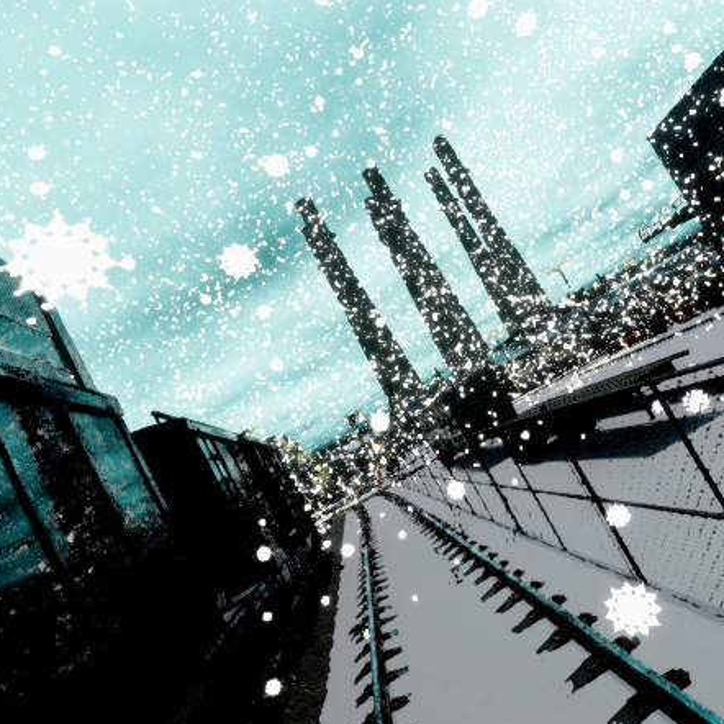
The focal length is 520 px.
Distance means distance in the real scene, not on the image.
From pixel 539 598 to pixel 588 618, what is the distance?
2.41 feet

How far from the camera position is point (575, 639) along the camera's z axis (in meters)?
4.60

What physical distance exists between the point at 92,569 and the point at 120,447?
2305 mm

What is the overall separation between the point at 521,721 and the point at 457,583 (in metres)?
3.82

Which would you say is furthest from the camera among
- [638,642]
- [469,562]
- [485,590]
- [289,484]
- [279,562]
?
[289,484]

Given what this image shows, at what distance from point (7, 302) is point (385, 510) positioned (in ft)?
56.8

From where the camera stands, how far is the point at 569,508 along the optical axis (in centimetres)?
941

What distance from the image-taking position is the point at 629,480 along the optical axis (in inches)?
383

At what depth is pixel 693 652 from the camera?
3.59 meters

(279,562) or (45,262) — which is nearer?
(45,262)

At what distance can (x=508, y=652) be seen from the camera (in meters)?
5.18

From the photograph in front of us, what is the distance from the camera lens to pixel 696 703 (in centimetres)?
285

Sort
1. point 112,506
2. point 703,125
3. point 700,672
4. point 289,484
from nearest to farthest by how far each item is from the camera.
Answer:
point 700,672 < point 112,506 < point 289,484 < point 703,125

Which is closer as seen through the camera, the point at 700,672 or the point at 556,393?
the point at 700,672

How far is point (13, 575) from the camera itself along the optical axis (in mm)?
3937

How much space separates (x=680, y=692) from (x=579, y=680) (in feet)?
3.92

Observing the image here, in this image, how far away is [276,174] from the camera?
3816 millimetres

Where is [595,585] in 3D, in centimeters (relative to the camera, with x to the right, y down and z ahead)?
(264, 252, 553)

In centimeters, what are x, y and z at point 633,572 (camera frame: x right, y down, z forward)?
(304, 236, 546)

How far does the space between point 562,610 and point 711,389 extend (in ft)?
39.6

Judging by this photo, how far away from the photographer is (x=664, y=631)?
4.04m

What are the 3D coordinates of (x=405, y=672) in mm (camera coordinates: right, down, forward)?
(547, 3770, 6107)

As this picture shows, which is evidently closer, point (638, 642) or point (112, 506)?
point (638, 642)
